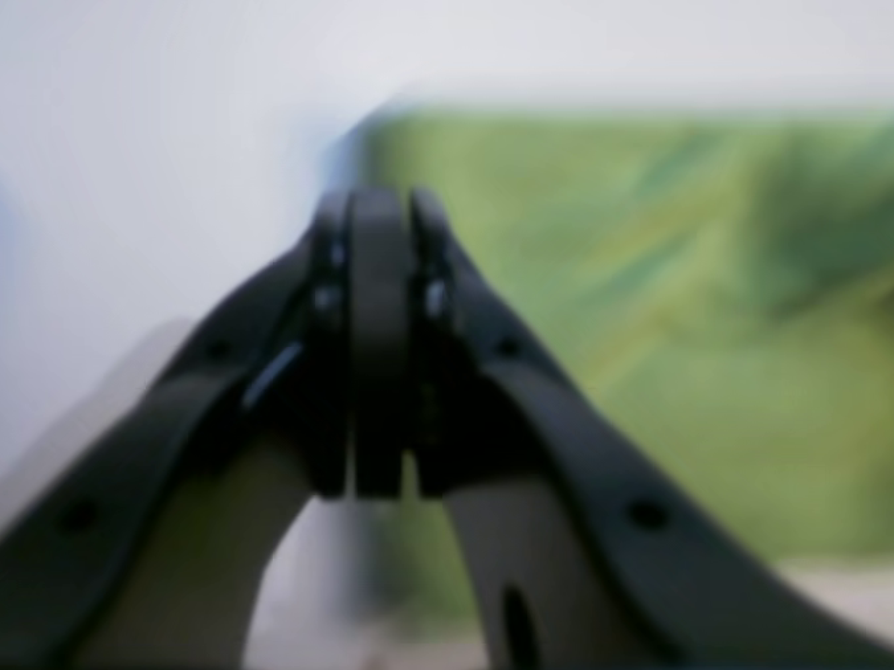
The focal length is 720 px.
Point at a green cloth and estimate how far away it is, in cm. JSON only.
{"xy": [866, 303], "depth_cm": 22.7}
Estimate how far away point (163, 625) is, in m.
0.065
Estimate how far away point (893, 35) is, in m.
0.234
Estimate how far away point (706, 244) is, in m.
0.217
